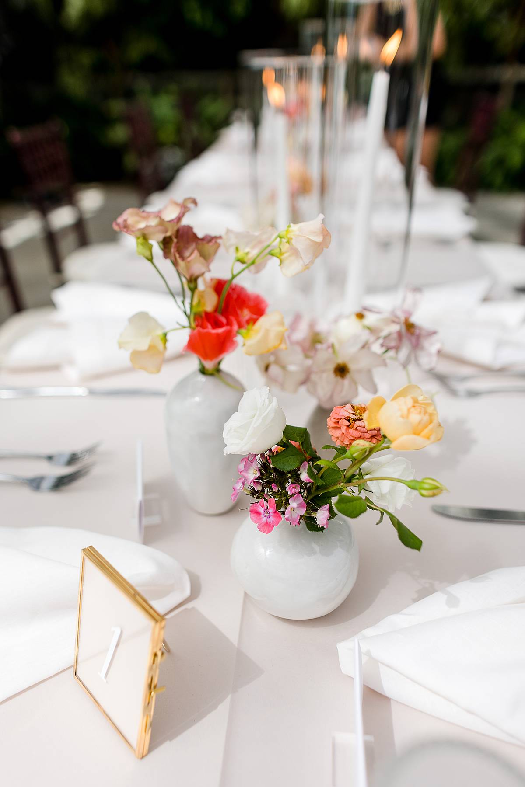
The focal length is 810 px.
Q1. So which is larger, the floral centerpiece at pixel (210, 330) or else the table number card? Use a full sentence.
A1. Regardless of how they appear in the image, the bigger of the floral centerpiece at pixel (210, 330) and the table number card is the floral centerpiece.

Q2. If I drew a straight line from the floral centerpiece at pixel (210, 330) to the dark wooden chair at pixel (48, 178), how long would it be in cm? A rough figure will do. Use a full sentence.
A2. Between the floral centerpiece at pixel (210, 330) and the dark wooden chair at pixel (48, 178), the distance is 176 cm.

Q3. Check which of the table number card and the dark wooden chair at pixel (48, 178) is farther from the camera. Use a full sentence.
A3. In terms of distance to the camera, between the table number card and the dark wooden chair at pixel (48, 178) the larger belongs to the dark wooden chair.

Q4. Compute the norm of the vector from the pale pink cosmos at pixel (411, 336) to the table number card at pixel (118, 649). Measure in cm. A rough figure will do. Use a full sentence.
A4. Going straight from the pale pink cosmos at pixel (411, 336) to the table number card at pixel (118, 649) covers 43 cm.

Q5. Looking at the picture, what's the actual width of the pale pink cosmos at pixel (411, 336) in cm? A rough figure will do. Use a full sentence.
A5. Width-wise, the pale pink cosmos at pixel (411, 336) comes in at 8 cm.

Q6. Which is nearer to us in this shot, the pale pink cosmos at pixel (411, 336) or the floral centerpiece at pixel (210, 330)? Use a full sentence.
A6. Comparing the pale pink cosmos at pixel (411, 336) with the floral centerpiece at pixel (210, 330), the nearer to the camera is the floral centerpiece.

